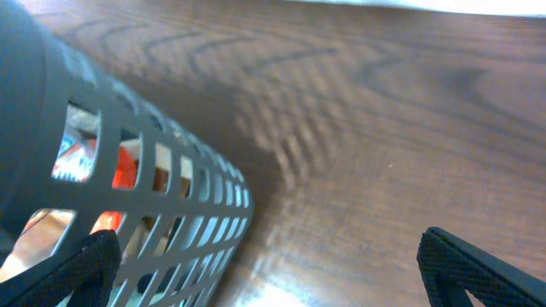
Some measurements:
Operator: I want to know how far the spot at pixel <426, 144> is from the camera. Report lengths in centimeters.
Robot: 26.8 centimeters
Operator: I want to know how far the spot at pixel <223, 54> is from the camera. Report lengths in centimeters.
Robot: 38.3 centimeters
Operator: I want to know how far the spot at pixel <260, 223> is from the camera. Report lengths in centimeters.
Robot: 30.3 centimeters
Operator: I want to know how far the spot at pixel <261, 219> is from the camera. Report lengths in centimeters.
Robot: 30.5 centimeters
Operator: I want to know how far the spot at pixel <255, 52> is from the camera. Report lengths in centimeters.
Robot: 36.6 centimeters
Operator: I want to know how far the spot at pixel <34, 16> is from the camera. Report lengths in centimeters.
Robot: 57.9 centimeters
